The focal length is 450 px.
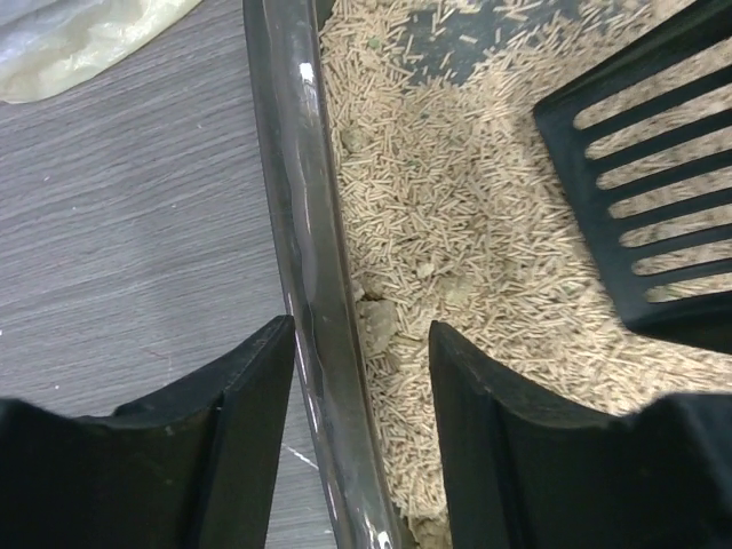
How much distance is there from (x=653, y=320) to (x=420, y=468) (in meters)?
0.120

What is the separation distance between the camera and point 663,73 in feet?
0.575

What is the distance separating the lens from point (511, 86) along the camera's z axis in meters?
0.194

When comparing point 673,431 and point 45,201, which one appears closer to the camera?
point 673,431

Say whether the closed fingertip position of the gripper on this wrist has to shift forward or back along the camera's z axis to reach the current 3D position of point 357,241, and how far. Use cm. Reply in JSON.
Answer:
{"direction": "forward", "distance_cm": 5.5}

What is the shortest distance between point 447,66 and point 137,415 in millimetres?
189

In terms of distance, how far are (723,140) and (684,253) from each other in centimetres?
4.6

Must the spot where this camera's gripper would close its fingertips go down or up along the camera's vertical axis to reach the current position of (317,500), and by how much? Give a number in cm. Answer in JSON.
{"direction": "down", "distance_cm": 10.2}

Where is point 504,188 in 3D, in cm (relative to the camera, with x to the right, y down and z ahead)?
(6.1, -3.9, 19.5)

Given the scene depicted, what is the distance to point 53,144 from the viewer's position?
0.235 metres

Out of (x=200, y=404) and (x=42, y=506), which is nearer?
(x=42, y=506)

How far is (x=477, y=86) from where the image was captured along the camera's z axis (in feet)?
0.648

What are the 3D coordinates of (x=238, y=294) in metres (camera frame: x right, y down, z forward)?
(-0.066, 0.009, 0.231)

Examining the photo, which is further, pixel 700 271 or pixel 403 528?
pixel 403 528

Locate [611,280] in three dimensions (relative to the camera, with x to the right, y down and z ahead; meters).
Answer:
(0.101, 0.002, 0.183)

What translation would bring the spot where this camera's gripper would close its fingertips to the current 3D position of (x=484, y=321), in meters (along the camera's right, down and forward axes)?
(0.055, 0.003, 0.052)

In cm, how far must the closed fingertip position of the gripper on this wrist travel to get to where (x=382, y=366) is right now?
6.1

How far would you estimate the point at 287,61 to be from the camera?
0.115m

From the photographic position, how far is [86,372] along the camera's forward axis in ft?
0.813

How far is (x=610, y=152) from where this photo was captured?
0.178m

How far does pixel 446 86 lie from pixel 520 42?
0.119ft

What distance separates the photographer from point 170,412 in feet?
0.230

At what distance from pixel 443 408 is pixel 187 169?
17.9cm

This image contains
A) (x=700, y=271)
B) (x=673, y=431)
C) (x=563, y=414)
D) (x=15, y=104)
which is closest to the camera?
(x=673, y=431)

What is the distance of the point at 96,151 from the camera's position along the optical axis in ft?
0.763

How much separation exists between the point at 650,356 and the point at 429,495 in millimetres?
116

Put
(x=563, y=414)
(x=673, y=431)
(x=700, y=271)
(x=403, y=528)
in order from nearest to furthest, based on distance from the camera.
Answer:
(x=673, y=431), (x=563, y=414), (x=700, y=271), (x=403, y=528)
